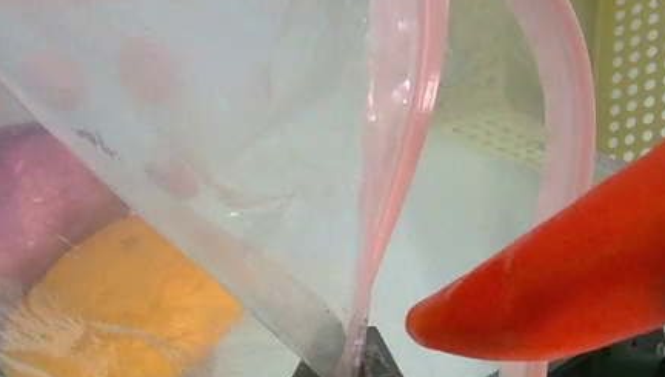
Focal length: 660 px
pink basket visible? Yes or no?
No.
Do you see a pale-yellow perforated basket anywhere? Yes or no?
Yes.
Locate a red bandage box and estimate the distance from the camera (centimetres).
Not in frame.
